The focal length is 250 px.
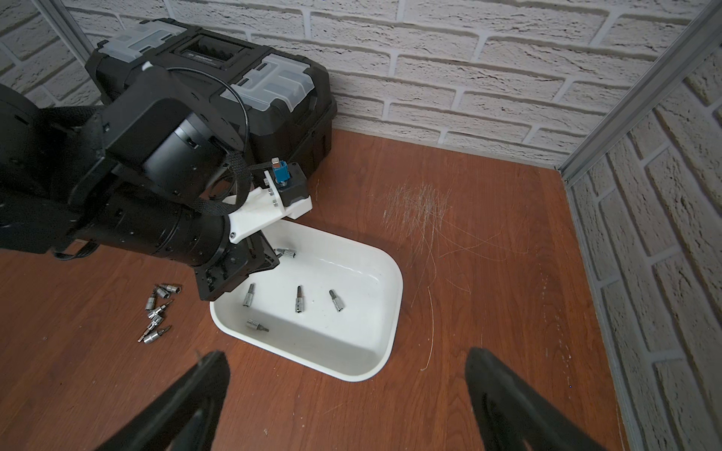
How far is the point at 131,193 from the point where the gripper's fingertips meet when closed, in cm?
17.9

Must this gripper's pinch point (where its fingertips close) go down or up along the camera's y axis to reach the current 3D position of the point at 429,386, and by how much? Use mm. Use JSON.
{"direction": "down", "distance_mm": 158}

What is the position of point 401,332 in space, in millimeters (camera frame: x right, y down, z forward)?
(79, 154, 376)

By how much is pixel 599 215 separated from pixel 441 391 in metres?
0.442

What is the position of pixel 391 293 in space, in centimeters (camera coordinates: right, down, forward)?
(6.3, 9.8, 37.2)

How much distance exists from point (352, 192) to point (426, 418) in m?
0.358

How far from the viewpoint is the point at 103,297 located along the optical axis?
395 mm

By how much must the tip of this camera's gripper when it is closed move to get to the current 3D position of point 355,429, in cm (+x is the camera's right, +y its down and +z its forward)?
(0.9, 19.3, 22.2)

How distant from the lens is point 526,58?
0.438 metres

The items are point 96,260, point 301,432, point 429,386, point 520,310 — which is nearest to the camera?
point 301,432

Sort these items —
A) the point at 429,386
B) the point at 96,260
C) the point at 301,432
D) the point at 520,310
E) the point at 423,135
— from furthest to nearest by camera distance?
the point at 423,135 → the point at 96,260 → the point at 520,310 → the point at 429,386 → the point at 301,432

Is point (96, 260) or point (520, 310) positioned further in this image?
point (96, 260)

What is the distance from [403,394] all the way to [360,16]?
57.4 centimetres

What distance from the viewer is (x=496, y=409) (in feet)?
0.278

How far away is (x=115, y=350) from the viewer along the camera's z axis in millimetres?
358

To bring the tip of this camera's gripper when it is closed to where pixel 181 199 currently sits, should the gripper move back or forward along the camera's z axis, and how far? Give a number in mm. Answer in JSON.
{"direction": "forward", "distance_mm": 79}

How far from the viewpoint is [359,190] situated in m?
0.515

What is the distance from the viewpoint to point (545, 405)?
2.61 inches

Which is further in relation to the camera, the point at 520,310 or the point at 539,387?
the point at 520,310

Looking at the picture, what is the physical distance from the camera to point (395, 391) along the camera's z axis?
1.111ft

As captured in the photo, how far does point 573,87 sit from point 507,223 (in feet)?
0.824

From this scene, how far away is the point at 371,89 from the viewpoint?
0.554m

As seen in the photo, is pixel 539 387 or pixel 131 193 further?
pixel 539 387

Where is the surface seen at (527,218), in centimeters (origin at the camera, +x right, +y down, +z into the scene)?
(34.5, -0.7, 48.5)

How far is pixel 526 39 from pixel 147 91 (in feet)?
1.765

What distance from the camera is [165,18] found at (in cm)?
50.7

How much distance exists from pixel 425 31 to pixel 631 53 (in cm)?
32.4
